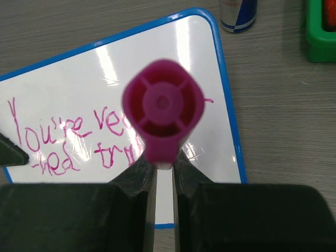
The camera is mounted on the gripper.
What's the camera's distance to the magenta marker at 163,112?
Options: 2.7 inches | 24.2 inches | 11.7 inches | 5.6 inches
2.7 inches
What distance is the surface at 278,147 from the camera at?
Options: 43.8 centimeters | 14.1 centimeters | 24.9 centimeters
24.9 centimeters
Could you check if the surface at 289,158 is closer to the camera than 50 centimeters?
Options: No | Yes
Yes
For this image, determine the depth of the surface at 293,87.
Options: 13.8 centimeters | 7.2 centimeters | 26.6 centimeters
26.6 centimeters
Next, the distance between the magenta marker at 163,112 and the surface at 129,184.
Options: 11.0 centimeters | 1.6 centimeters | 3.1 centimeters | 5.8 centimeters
3.1 centimeters
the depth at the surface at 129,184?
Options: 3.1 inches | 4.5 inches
3.1 inches
